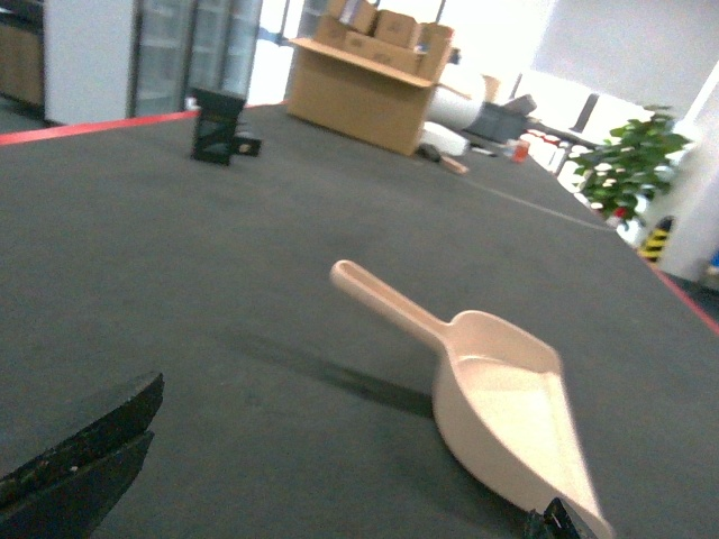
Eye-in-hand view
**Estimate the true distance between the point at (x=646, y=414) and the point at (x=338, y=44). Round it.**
Approximately 1.40m

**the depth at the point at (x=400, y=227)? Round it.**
Approximately 0.90m

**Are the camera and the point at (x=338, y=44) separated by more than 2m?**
No

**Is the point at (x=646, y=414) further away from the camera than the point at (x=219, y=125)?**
No

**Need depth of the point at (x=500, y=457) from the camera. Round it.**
Approximately 0.32m

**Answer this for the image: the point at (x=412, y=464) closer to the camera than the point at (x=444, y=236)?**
Yes

